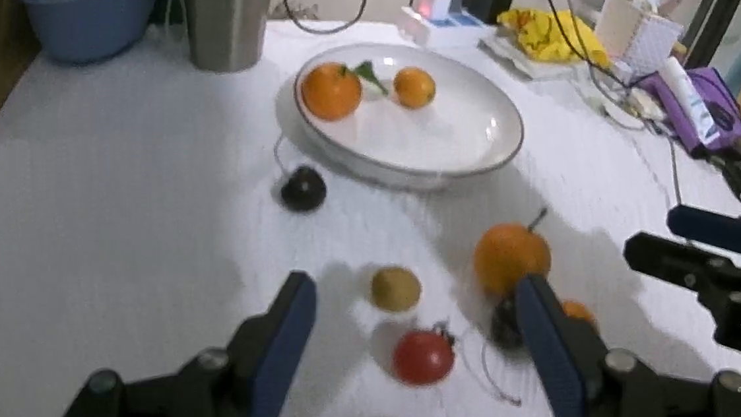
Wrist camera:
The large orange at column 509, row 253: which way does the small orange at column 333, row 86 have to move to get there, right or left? right
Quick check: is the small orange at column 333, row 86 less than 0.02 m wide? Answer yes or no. no
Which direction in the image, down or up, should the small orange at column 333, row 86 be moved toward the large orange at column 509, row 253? down
